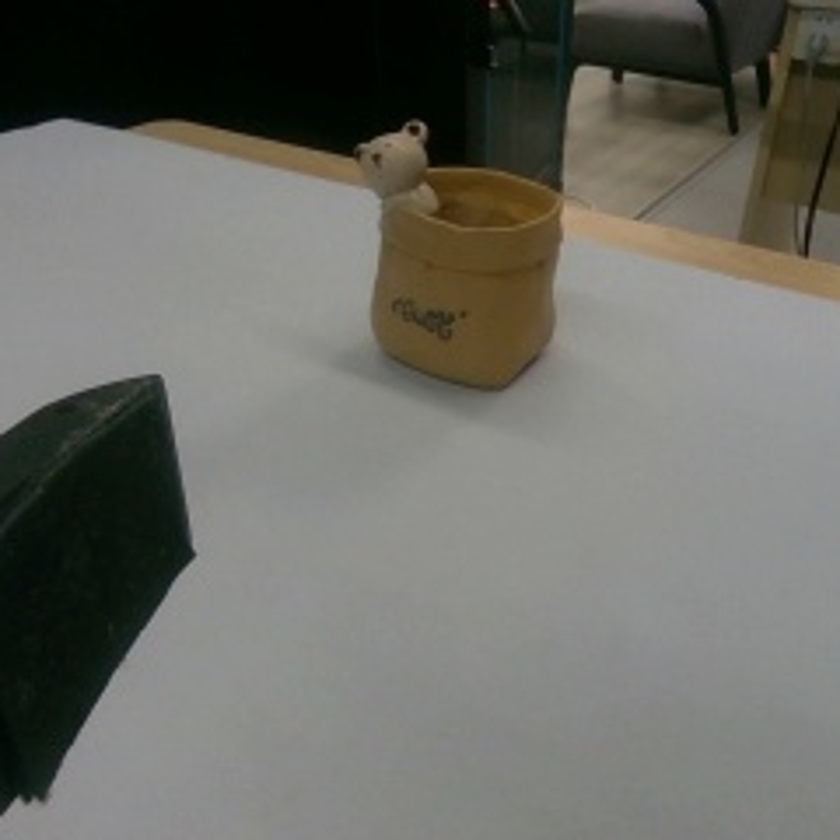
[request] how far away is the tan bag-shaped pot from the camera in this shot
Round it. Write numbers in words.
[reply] thirty-one centimetres
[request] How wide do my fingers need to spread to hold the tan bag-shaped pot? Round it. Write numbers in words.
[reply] seven centimetres
